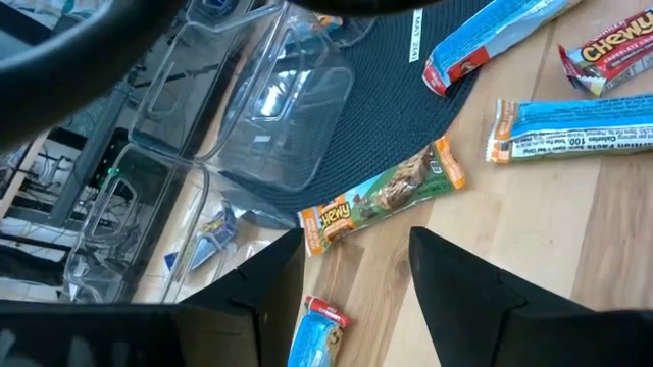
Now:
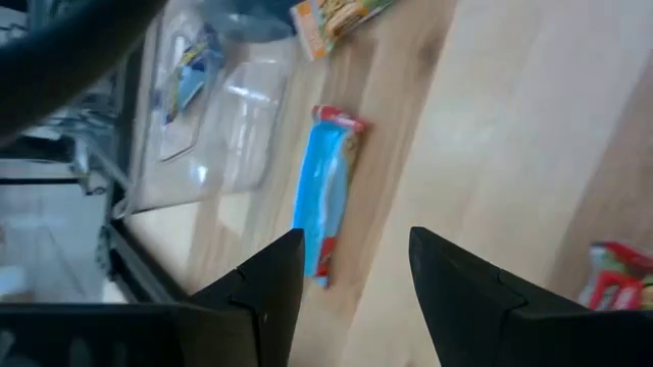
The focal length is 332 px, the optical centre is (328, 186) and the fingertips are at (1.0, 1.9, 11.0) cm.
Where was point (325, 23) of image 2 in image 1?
[323, 229]
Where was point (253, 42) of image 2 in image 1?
[263, 226]
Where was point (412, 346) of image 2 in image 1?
out of view
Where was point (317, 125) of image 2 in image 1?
[308, 315]
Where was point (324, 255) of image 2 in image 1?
out of view
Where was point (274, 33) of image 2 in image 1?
[282, 224]
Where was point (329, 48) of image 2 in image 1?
[324, 248]
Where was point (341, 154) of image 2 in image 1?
[325, 346]
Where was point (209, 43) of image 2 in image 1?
[225, 223]
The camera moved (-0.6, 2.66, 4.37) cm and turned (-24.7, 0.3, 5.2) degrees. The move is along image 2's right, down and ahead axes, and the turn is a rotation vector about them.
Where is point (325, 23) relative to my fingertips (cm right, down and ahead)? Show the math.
Match in image 1: (323, 229)
Lens distortion: small
With the camera's turn undone = (323, 229) rotated by (24.7, -0.3, -5.2) degrees = (318, 83)
Shift in y = 83 - 23 = 60 px
Pixels from centre = 83 - 186 = -103 px
Depth = (focal length * move down - pixels from centre * move ahead) / shift = (332 * 2.66 - (-103) * 4.37) / 60 = (883.12 - (-450.11)) / 60 = 1333.23 / 60 = 22.2 cm
Right of the camera = (x - centre x) * depth / focal length = (325 - 328) * 22.2 / 332 = -0.2 cm
Down from the camera = (y - centre y) * depth / focal length = (23 - 186) * 22.2 / 332 = -10.9 cm
Offset = (right, down, depth) - fingertips = (-0.2, -10.9, 22.2) - (1.0, 1.9, 11.0) = (-1.2, -12.8, 11.2) cm
Is that point where the fingertips would close? no
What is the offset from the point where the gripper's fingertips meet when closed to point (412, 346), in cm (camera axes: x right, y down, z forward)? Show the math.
Match in image 1: out of view, so can't triangulate
Estimated depth ~ 20.0 cm
Right of the camera = (x - centre x) * depth / focal length = (412 - 328) * 20.0 / 332 = 5.1 cm
Down from the camera = (y - centre y) * depth / focal length = (346 - 186) * 20.0 / 332 = 9.6 cm
Offset = (right, down, depth) - fingertips = (5.1, 9.6, 20.0) - (1.0, 1.9, 11.0) = (4.1, 7.7, 9.0) cm
Is that point where the fingertips would close? no
